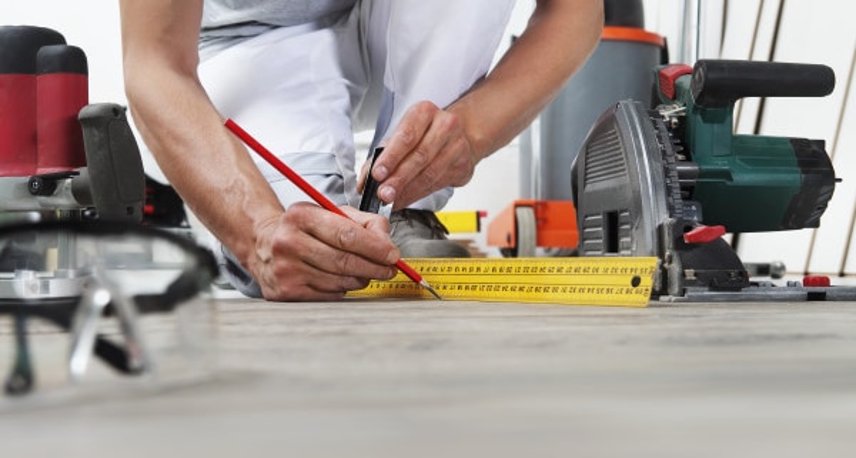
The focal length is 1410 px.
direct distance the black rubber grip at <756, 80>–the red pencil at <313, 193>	41.4 centimetres
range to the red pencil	113.4 centimetres
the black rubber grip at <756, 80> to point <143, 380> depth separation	56.2 centimetres
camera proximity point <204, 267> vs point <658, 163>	Point <204, 267>
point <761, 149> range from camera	127.9 centimetres
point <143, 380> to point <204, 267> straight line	6.9 centimetres
